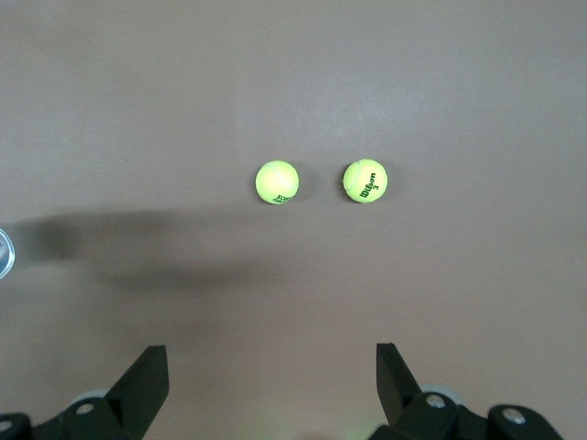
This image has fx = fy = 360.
my fingertips and the tennis ball @ (278, 181), less than 20 cm apart? Answer: no
